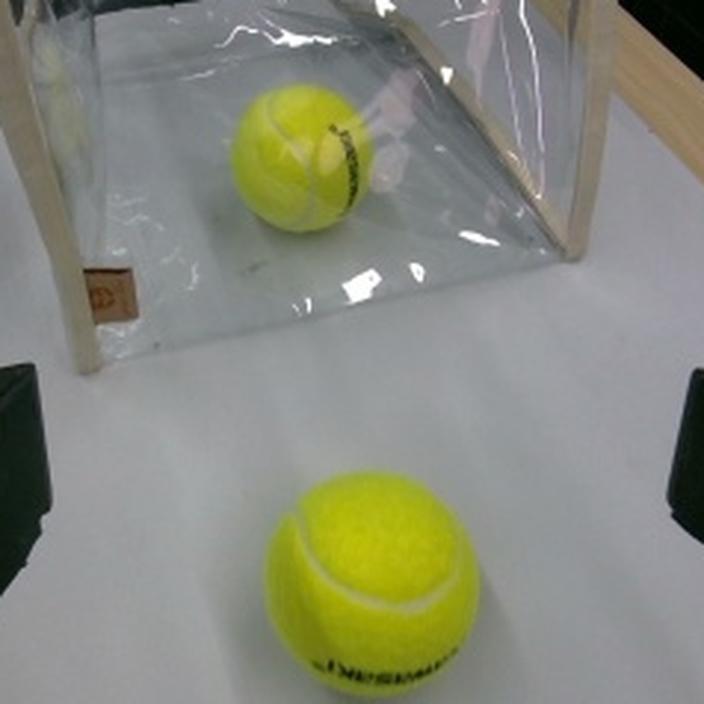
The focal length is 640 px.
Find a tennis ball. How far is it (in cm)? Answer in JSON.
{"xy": [371, 566], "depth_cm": 17.5}
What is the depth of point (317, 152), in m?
0.273
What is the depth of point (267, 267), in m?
0.310
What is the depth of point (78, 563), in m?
0.231
